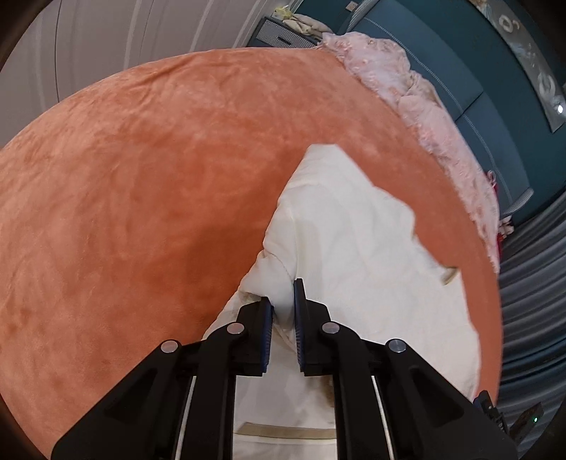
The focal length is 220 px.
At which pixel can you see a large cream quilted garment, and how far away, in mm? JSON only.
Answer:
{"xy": [356, 255], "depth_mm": 205}

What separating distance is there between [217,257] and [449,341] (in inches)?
14.70

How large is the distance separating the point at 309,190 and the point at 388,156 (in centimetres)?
35.5

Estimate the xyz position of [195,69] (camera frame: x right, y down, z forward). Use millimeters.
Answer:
(-131, -236, 239)

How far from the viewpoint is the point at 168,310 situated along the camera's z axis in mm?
124

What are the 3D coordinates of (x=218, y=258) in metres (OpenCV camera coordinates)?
(-0.049, 0.021, 0.159)

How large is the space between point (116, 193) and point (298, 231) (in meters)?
0.149

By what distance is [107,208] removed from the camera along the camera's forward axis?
0.408 ft

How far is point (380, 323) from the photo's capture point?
0.630ft

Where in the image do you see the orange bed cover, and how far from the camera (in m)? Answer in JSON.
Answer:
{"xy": [141, 177], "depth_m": 0.149}

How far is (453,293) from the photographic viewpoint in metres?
0.298

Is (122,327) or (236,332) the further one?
(122,327)

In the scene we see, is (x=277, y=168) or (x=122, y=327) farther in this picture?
(x=277, y=168)

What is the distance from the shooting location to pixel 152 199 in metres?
0.148

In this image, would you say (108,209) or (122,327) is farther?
(108,209)

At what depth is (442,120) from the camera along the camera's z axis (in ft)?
2.566

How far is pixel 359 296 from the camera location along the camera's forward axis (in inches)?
7.45

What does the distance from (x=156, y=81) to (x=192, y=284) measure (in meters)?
0.252

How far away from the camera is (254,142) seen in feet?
0.762
